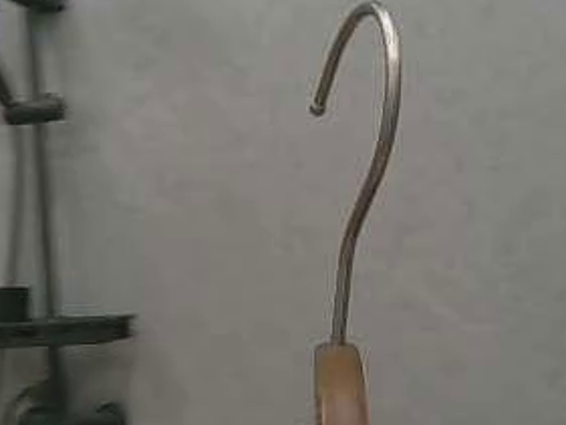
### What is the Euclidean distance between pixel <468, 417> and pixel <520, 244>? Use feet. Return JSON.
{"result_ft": 0.9}

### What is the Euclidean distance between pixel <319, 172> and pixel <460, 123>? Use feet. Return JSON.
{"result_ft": 0.8}

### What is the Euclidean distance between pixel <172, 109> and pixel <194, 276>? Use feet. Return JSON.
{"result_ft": 0.9}

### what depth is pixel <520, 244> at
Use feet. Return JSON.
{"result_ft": 3.9}

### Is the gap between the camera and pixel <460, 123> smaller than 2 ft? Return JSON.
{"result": false}

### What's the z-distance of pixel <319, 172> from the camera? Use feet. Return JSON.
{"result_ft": 4.1}

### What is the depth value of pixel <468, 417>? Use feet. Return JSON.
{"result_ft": 3.9}

